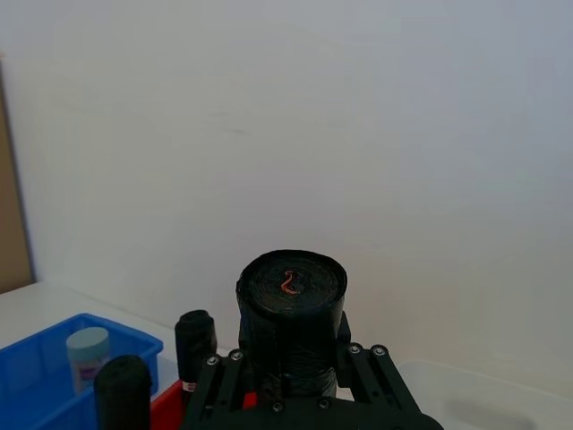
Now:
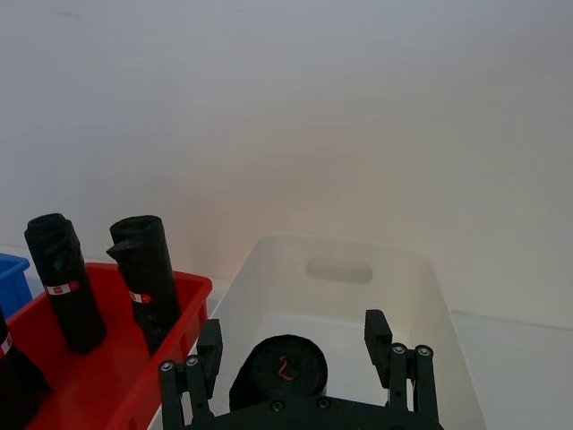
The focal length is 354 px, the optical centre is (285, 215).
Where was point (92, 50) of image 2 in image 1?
[248, 160]
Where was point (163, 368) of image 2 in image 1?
on the gripper
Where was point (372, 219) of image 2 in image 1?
[530, 356]
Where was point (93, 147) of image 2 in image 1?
[232, 241]
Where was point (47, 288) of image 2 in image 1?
[181, 382]
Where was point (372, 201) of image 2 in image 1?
[532, 336]
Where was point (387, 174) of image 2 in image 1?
[553, 307]
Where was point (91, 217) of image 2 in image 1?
[217, 304]
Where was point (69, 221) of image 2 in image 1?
[212, 320]
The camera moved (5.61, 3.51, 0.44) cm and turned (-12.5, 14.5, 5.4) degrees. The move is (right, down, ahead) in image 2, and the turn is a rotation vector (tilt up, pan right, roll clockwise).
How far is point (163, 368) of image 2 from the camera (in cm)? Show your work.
In image 1: it moves with the camera, so can't triangulate
Depth by eye ≈ 13.6 cm
